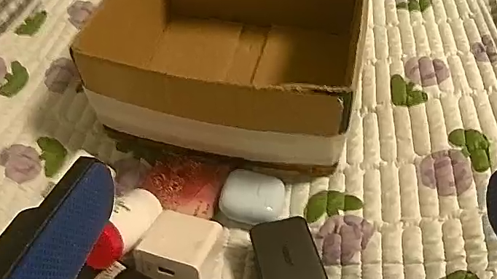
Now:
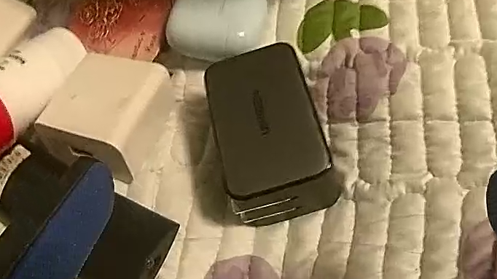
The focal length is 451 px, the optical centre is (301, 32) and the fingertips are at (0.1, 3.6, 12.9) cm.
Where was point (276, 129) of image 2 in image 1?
[296, 263]
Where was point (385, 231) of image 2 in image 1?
out of view
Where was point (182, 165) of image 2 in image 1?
out of view
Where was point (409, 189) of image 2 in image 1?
out of view
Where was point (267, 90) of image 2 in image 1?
[289, 242]
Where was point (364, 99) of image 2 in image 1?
[345, 251]
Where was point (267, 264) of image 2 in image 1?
out of view
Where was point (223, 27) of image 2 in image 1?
[259, 204]
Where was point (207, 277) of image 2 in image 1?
out of view
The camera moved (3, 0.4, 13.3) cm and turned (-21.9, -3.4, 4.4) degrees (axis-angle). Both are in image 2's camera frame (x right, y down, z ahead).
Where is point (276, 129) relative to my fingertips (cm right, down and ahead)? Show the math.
Match in image 1: (296, 263)
Lens distortion: too large to triangulate
Depth ≈ 16.7 cm
Right of the camera = (x - centre x) × depth / focal length = (276 - 301) × 16.7 / 451 = -0.9 cm
Down from the camera = (y - centre y) × depth / focal length = (129 - 32) × 16.7 / 451 = 3.6 cm
Offset = (right, down, depth) - fingertips = (-0.9, 3.6, 16.7) - (0.1, 3.6, 12.9) = (-1.0, 0.0, 3.8) cm
Would the fingertips close on that exact spot? no
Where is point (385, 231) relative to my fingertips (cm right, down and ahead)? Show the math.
Match in image 1: out of view, so can't triangulate
Depth ≈ 15.8 cm
Right of the camera ≈ 3.2 cm
Down from the camera ≈ 7.6 cm
Offset = (right, down, depth) - fingertips = (3.2, 7.6, 15.8) - (0.1, 3.6, 12.9) = (3.1, 4.0, 2.9) cm
Would the fingertips close on that exact spot? no
